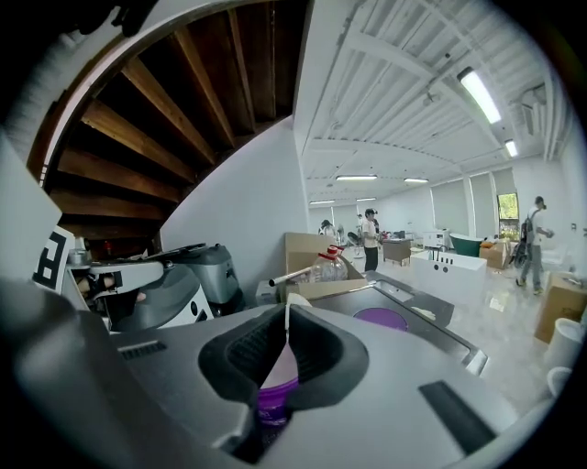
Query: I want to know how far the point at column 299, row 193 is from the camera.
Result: Estimated at 58.0 in.
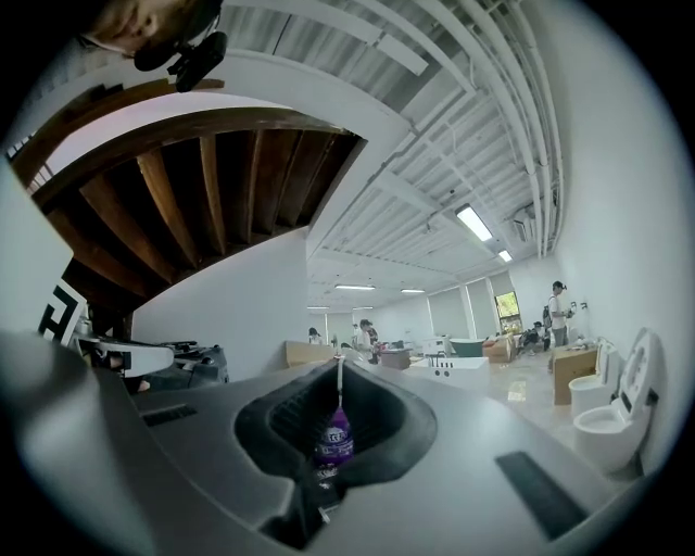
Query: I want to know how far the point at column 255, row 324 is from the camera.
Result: Estimated at 56.1 in.
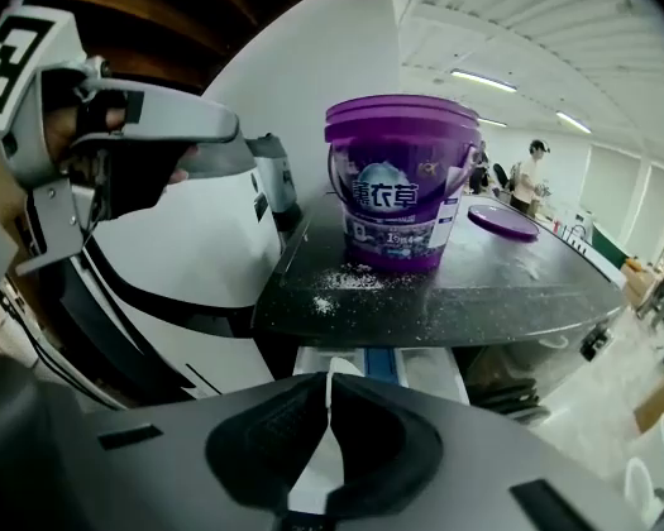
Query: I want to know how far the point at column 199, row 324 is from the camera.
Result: Estimated at 13.1 in.
